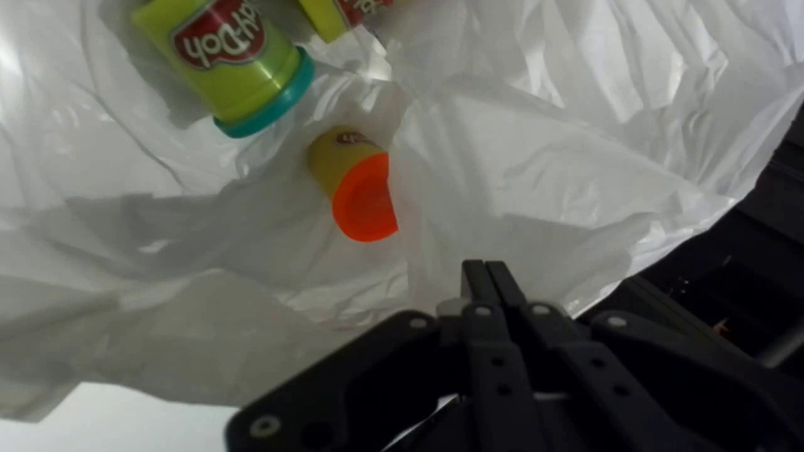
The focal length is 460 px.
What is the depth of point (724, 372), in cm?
10.0
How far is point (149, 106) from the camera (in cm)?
20.3
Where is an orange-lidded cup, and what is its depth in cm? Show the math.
Location: (347, 161)
Edge pixels: (332, 128), (385, 237)
Span in the image = √((385 − 332)² + (237 − 128)²) = 121 px
True span ≈ 6.7 cm
Depth = focal length × true span / span in the image = 460 × 6.7 / 121 = 25.5 cm
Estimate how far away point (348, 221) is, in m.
0.235
